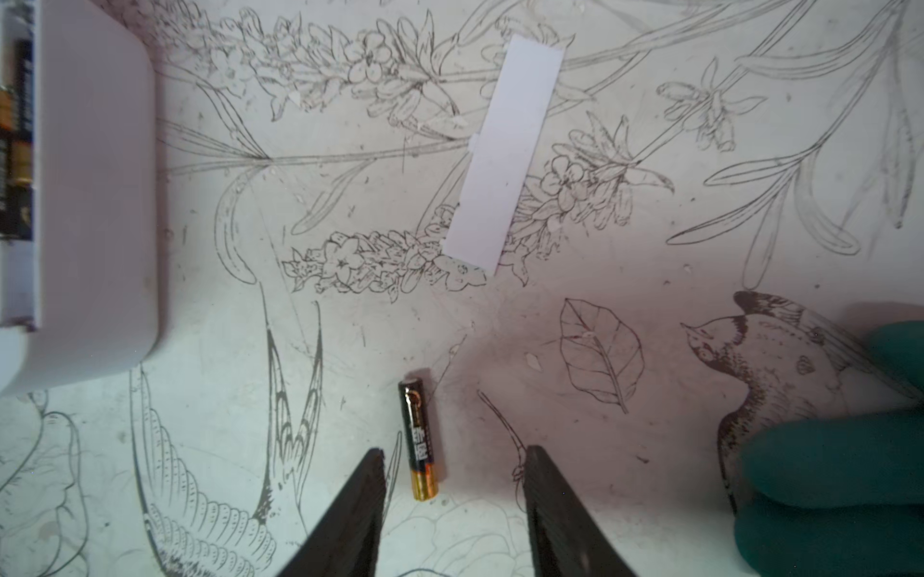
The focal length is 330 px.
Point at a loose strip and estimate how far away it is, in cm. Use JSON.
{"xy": [504, 155], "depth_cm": 14.0}
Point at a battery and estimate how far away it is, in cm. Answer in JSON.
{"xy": [420, 440], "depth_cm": 12.9}
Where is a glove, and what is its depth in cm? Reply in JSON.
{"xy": [825, 474], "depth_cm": 11.7}
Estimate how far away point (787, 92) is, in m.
0.142
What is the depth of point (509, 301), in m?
0.140
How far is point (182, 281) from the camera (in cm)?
14.2
